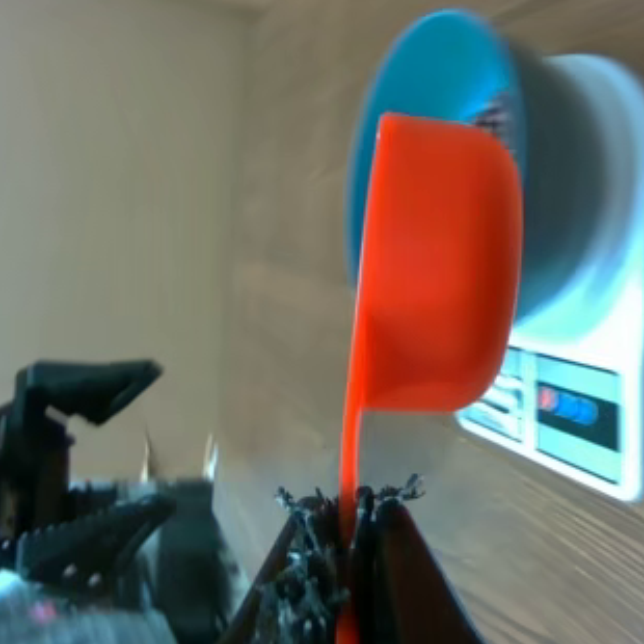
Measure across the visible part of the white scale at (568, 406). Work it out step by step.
True size ≈ 20.1 cm
Edges: (550, 467), (643, 82)
Size in the image = √((643 - 550)² + (467 - 82)²) = 396 px
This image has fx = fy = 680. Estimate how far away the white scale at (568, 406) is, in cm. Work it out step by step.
Distance = focal length · true size / size in the image = 680 · 20.1 / 396 = 34.5 cm
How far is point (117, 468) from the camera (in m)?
1.05
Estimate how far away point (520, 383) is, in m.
0.38
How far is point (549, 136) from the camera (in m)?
0.27
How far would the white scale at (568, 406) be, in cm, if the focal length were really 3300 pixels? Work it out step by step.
Distance = focal length · true size / size in the image = 3300 · 20.1 / 396 = 167.5 cm
